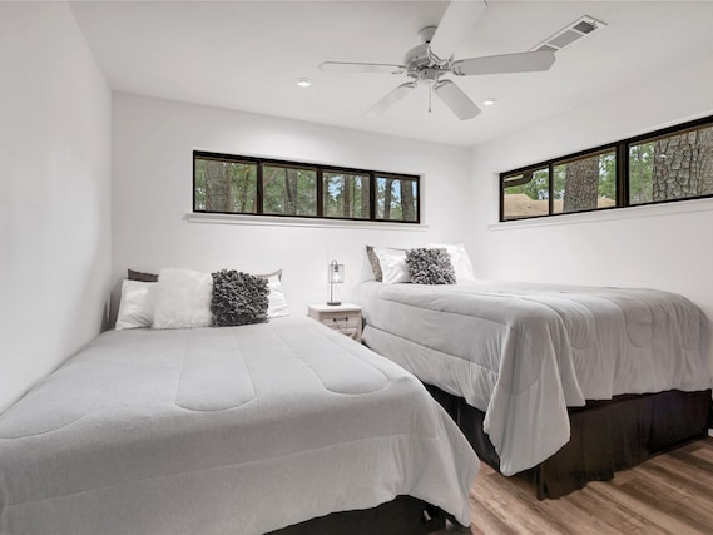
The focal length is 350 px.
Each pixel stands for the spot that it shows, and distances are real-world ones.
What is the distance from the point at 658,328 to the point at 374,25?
2.39m

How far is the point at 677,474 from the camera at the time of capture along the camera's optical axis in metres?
1.93

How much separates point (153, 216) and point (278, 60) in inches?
63.7

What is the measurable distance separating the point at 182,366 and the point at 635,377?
7.57 feet

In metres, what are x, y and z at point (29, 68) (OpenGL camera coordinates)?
(-1.31, 0.80, -1.34)

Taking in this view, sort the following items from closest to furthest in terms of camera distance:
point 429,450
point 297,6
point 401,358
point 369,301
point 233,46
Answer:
1. point 429,450
2. point 297,6
3. point 233,46
4. point 401,358
5. point 369,301

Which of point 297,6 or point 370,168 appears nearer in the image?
point 297,6

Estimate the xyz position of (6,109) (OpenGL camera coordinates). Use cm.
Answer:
(-124, 56, -118)

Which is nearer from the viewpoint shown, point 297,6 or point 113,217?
point 297,6

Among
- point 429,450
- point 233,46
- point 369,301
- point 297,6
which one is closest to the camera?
point 429,450

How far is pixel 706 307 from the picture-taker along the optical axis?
94.9 inches

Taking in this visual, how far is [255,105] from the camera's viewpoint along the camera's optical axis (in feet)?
9.97

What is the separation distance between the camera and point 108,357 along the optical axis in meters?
1.58

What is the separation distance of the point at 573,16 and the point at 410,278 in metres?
2.15

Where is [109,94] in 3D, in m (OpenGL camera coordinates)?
(-1.94, 1.36, -2.67)

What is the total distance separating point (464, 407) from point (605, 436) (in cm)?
70

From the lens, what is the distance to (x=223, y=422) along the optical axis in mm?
1045

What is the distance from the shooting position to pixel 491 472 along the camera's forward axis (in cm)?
192

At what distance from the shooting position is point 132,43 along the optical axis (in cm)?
211

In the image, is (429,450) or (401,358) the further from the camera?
(401,358)

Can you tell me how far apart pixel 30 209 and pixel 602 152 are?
3.95 metres

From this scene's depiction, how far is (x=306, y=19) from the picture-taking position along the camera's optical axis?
1.93 metres

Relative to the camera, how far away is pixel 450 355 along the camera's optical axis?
2.20 meters
